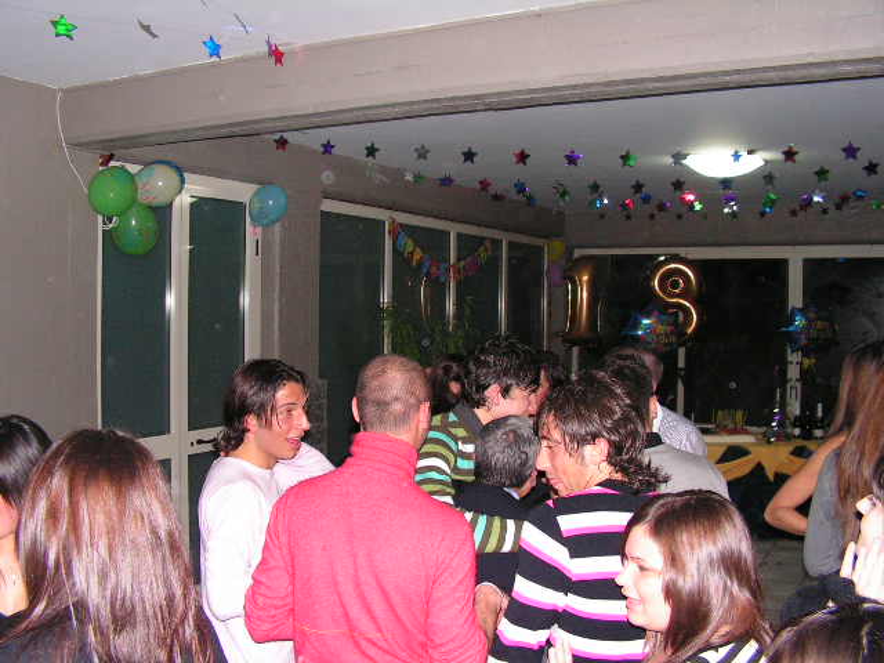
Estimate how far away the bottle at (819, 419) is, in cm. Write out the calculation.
Endpoints: (819, 400), (819, 438)
Actual size ≈ 30.6 cm
Size in pixels = 438 - 400 = 38 px
Focal length ≈ 920 px
Depth = focal length · actual size / size in pixels = 920 · 30.6 / 38 = 740.8 cm
